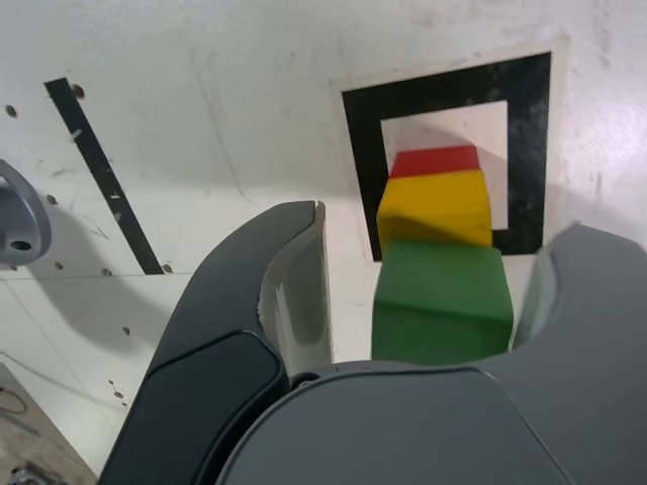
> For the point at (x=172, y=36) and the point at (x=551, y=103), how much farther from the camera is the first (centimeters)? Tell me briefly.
The point at (x=172, y=36) is 3 centimetres farther back.
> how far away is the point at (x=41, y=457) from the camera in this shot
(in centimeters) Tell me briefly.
Close to 216 centimetres.
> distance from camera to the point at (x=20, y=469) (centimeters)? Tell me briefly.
That's 230 centimetres.
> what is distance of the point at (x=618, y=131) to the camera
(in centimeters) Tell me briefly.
About 18 centimetres from the camera.
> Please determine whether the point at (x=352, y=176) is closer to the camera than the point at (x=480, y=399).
No.
